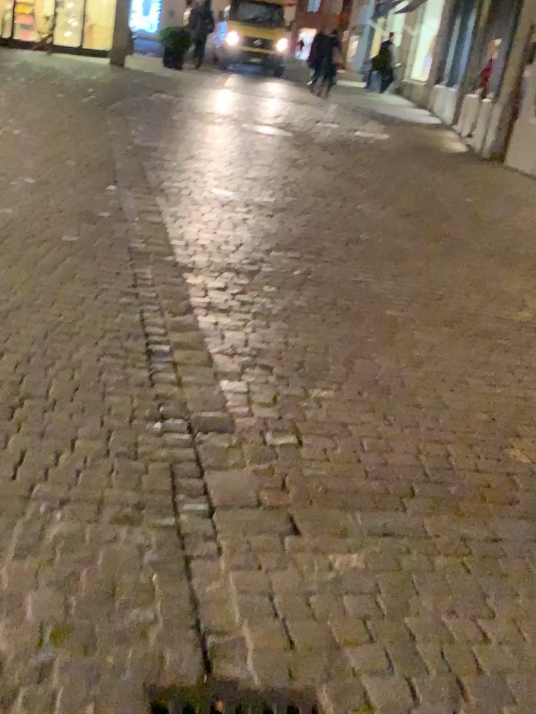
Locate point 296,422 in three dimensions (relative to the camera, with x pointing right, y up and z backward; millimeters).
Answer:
(102, -241, -3352)

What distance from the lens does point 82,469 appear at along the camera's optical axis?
274 cm

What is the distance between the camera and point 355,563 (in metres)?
2.51

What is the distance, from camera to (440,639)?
2250 millimetres

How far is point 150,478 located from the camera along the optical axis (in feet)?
9.11

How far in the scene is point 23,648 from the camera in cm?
194

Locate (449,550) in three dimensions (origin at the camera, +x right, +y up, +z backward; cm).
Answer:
(52, -56, -266)

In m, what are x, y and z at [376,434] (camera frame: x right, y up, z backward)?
(0.40, -0.29, -3.36)

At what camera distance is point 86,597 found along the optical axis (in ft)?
7.08

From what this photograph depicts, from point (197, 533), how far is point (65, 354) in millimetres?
1300

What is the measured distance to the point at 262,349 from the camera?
4.02 metres

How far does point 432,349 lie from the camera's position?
14.5ft

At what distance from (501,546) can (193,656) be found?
3.62ft

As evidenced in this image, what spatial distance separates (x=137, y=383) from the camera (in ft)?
11.3
